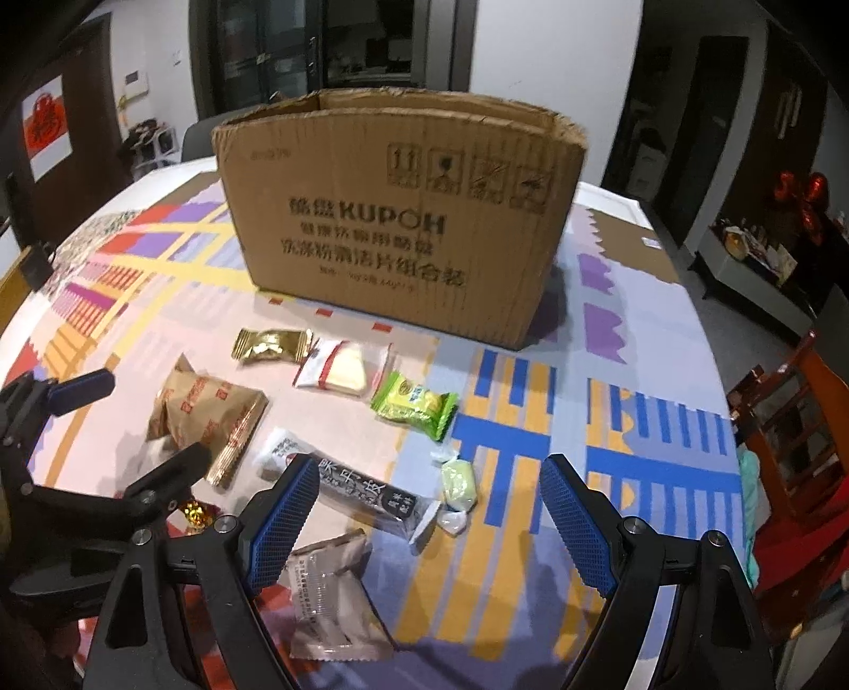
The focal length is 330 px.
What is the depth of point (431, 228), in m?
0.168
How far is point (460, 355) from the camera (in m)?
0.227
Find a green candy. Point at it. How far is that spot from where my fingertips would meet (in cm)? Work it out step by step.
Where the fingertips would meet: pixel (432, 455), depth ≈ 12.9 cm
Green candy: pixel (414, 404), depth ≈ 18.8 cm
Forward = object depth - fingertip depth = 18.8 - 12.9 = 5.9 cm
Right of the fingertips ≈ -1.0 cm
Down from the fingertips ≈ -1.4 cm
Straight-line distance = √(forward² + right² + down²) = √(5.9² + (-1.0)² + (-1.4)²) = 6.1 cm
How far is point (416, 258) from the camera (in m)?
0.188
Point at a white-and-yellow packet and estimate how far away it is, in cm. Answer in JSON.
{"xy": [343, 367], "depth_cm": 20.3}
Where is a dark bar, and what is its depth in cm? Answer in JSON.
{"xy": [361, 494], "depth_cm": 15.1}
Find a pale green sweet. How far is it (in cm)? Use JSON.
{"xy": [459, 481], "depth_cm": 16.4}
